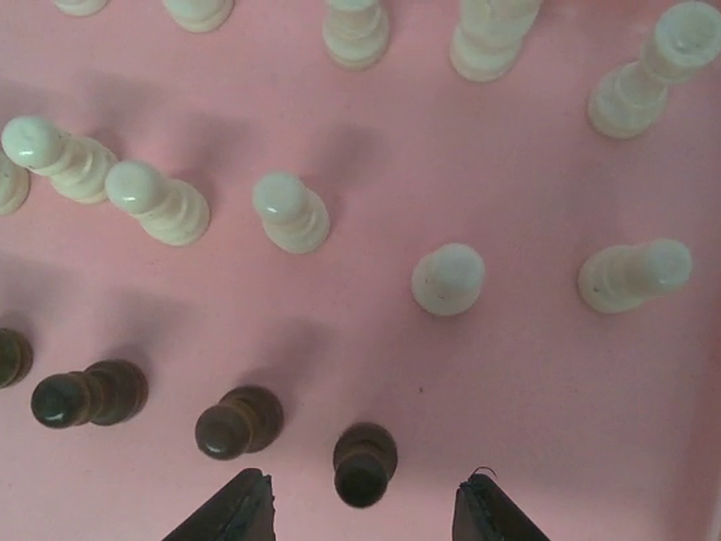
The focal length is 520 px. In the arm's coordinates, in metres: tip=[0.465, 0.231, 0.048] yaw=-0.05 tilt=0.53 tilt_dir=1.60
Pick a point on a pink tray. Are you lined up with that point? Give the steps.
Pink tray: at (607, 420)
Going straight down, the gripper lands at: (369, 493)
Error right in the image ≈ 0.055 m
Error up in the image ≈ 0.012 m
Image right, in the arm's axes = (cos(yaw), sin(yaw)) = (cos(-0.05), sin(-0.05)) = (0.999, -0.050)
Image up, in the arm's axes = (-sin(yaw), cos(yaw)) = (0.050, 0.999)
Move = error right * image right + error up * image up = 0.055 * (0.999, -0.050) + 0.012 * (0.050, 0.999) = (0.056, 0.009) m
Target = tip + move = (0.465, 0.231) + (0.056, 0.009) = (0.521, 0.240) m
Length of the move = sqrt(0.056^2 + 0.009^2) = 0.057 m
Lined up (within 0.02 m)? 0.057 >= 0.02, so no
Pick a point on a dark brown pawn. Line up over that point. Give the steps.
Dark brown pawn: at (236, 427)
Going straight down, the gripper lands at: (369, 493)
Error right in the image ≈ -0.027 m
Error up in the image ≈ 0.013 m
Image right, in the arm's axes = (cos(yaw), sin(yaw)) = (cos(-0.05), sin(-0.05)) = (0.999, -0.050)
Image up, in the arm's axes = (-sin(yaw), cos(yaw)) = (0.050, 0.999)
Move = error right * image right + error up * image up = -0.027 * (0.999, -0.050) + 0.013 * (0.050, 0.999) = (-0.026, 0.014) m
Target = tip + move = (0.465, 0.231) + (-0.026, 0.014) = (0.439, 0.245) m
Length of the move = sqrt((-0.026)^2 + 0.014^2) = 0.030 m
Lined up to begin with (within 0.02 m)? 0.030 >= 0.02, so no
